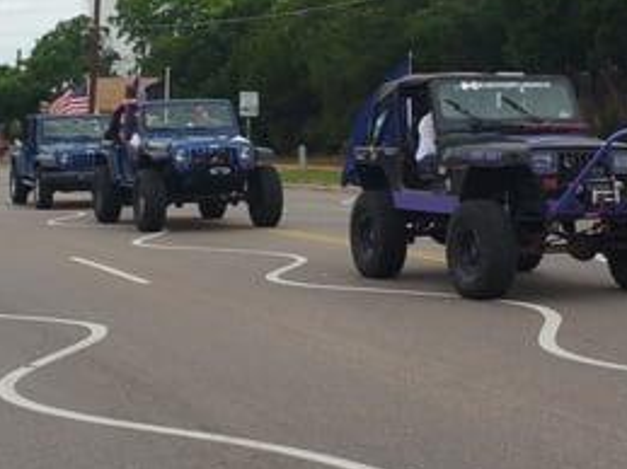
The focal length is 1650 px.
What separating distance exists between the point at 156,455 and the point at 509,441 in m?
1.79

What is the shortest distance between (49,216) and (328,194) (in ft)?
34.9

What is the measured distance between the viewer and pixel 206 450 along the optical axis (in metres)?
8.35

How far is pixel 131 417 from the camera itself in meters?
9.27

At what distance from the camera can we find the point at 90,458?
8.20 metres

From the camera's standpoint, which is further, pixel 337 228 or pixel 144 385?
pixel 337 228

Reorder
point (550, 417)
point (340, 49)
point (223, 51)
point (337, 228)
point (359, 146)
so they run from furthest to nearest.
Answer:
point (223, 51) > point (340, 49) > point (337, 228) > point (359, 146) > point (550, 417)

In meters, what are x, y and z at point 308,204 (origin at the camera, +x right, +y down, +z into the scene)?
(-0.10, -0.63, 34.07)

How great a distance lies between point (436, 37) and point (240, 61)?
18897mm

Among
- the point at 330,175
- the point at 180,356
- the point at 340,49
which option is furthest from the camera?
the point at 340,49

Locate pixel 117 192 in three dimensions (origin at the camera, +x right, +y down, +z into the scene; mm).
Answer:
(-3264, -705, 27382)

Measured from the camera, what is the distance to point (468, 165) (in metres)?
14.8

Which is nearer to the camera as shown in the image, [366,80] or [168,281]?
[168,281]

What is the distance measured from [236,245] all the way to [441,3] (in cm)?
3147

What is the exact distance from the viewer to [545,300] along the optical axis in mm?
14548

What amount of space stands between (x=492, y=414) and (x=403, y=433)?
0.71 meters

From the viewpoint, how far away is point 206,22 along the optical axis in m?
78.6

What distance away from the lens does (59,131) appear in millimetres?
33709

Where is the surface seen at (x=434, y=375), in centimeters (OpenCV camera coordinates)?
(76, 89, 1049)

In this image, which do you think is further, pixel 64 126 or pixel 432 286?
pixel 64 126

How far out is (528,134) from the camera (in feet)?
51.1

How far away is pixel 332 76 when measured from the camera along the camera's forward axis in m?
56.8

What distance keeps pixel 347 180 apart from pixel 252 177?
7436 mm
